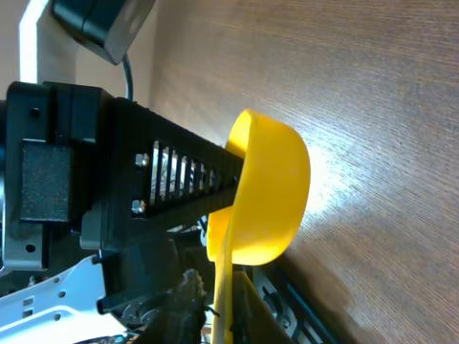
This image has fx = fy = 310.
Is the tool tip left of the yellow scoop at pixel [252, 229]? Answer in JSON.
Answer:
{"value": true}
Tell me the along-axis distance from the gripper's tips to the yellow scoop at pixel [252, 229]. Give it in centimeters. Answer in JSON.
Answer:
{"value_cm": 2.8}
